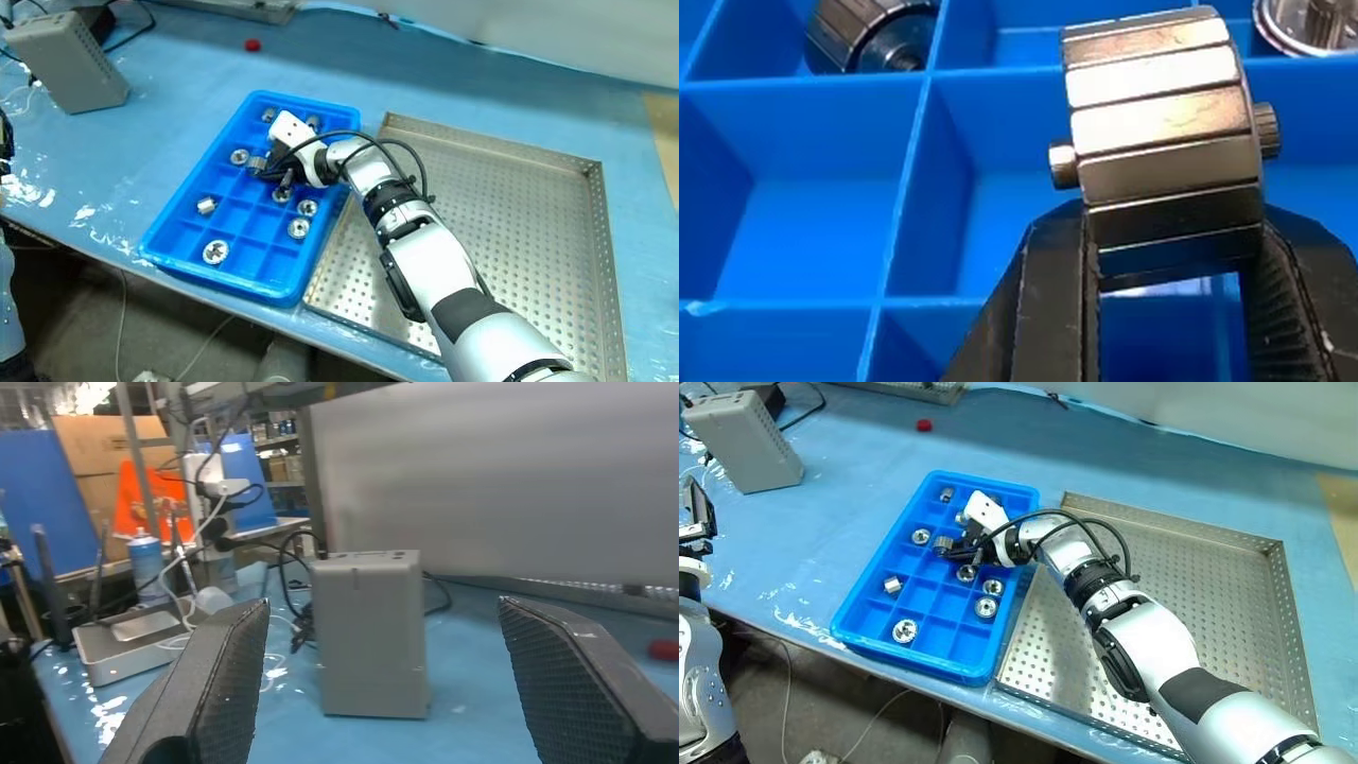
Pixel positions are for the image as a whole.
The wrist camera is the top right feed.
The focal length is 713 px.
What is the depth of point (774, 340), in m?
0.125
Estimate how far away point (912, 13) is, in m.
0.155
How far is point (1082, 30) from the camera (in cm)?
9.7
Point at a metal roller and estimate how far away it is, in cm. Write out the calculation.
Pixel: (1159, 130)
Edge pixels: (1143, 16), (1183, 262)
Span in the image = sqrt((1183 - 1143)^2 + (262 - 16)^2) = 249 px
Real span: about 3.3 cm
Depth = focal length * real span / span in the image = 713 * 3.3 / 249 = 9.4 cm
